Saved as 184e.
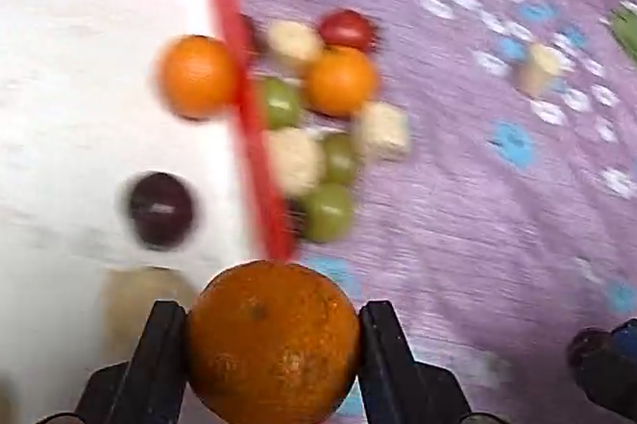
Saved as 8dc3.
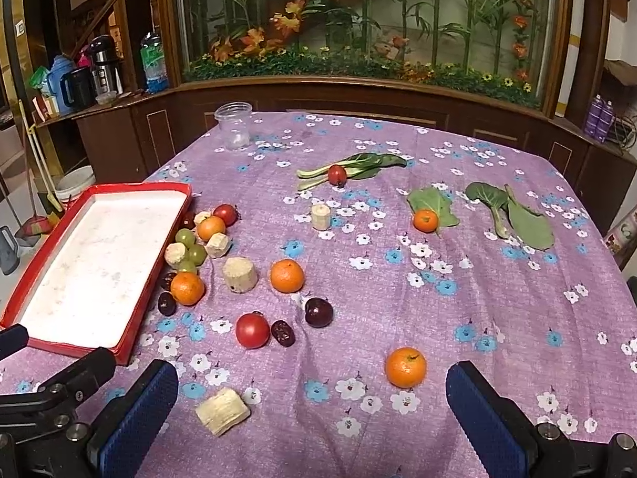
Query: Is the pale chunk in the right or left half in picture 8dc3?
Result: Left
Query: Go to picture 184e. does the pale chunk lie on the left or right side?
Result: Right
